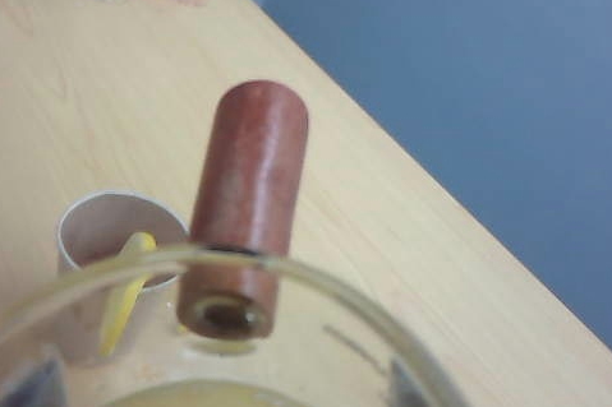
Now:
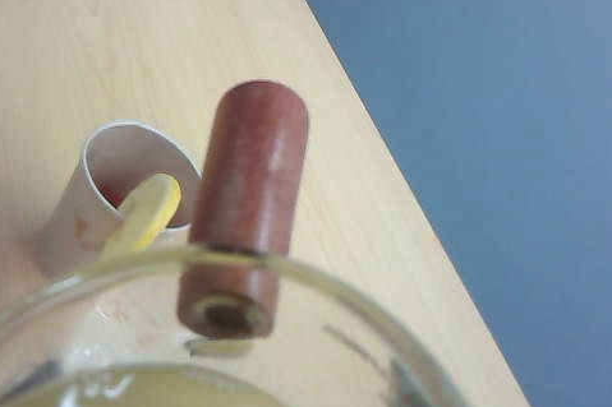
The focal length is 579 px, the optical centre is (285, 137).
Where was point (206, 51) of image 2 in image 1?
[182, 100]
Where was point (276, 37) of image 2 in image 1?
[251, 65]
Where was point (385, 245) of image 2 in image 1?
[410, 232]
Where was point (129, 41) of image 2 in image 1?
[104, 114]
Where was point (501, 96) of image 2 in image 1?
[506, 48]
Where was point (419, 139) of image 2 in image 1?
[441, 116]
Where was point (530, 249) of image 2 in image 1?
[584, 189]
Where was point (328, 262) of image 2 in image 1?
[354, 265]
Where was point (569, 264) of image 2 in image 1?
out of view
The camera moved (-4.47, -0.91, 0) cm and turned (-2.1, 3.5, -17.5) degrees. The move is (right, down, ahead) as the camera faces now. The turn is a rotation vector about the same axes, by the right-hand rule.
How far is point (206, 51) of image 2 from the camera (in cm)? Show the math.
In image 1: (182, 100)
Lens distortion: small
Without the rotation = (182, 100) rotated by (2.1, -3.5, 17.5) degrees = (165, 43)
Disparity in x = 165 − 206 = -41 px
Pixels from centre = 165 − 285 = -120 px
Depth = (focal length × move right − pixels from centre × move ahead) ÷ disparity = (579 × (-4.47) − (-120) × 0) ÷ (-41) = (-2588.13 − 0) ÷ (-41) = -2588.13 ÷ (-41) = 63.1 cm
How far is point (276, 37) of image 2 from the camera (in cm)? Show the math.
In image 1: (251, 65)
Lens distortion: small
Without the rotation = (251, 65) rotated by (2.1, -3.5, 17.5) degrees = (242, 31)
Disparity in x = 242 − 276 = -34 px
Pixels from centre = 242 − 285 = -43 px
Depth = (focal length × move right − pixels from centre × move ahead) ÷ disparity = (579 × (-4.47) − (-43) × 0) ÷ (-34) = (-2588.13 − 0) ÷ (-34) = -2588.13 ÷ (-34) = 76.1 cm
